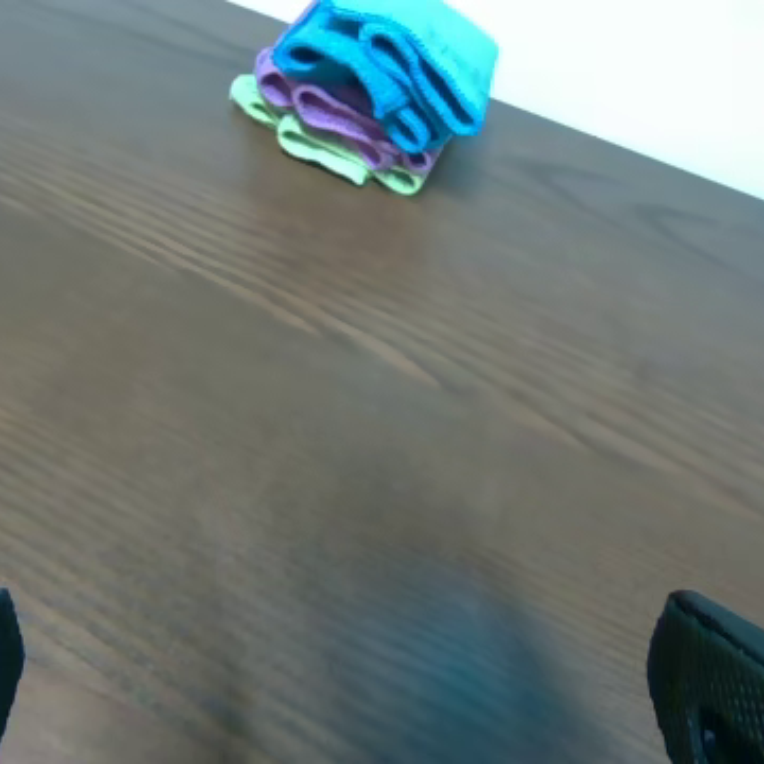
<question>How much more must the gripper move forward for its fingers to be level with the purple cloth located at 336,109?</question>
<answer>Around 35.9 cm to go.</answer>
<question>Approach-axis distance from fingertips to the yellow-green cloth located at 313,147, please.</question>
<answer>Around 37.4 cm to go.</answer>
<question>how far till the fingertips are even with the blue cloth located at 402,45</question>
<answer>About 31.8 cm along the axis.</answer>
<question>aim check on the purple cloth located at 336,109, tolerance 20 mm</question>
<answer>no</answer>
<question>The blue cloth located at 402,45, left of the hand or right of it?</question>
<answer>Easy: right.</answer>
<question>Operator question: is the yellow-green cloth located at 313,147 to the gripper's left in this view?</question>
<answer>yes</answer>
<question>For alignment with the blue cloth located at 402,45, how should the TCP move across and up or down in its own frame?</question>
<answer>The gripper should go 3.7 cm to the right and 7.2 cm up.</answer>
